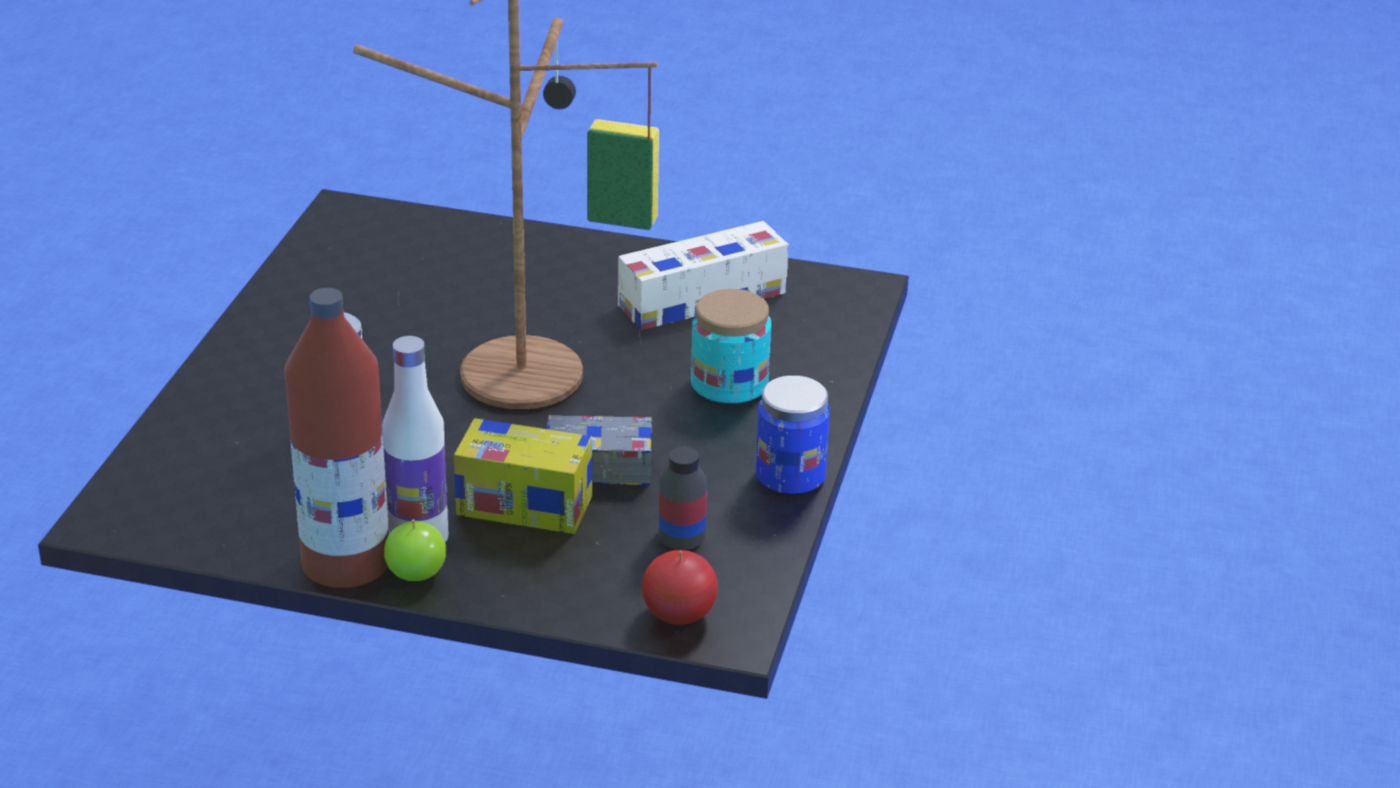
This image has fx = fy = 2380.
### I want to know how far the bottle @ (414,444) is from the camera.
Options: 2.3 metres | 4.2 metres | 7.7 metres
2.3 metres

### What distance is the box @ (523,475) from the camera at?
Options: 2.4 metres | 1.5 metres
2.4 metres

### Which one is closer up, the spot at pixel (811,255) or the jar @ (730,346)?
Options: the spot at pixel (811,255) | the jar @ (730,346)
the jar @ (730,346)

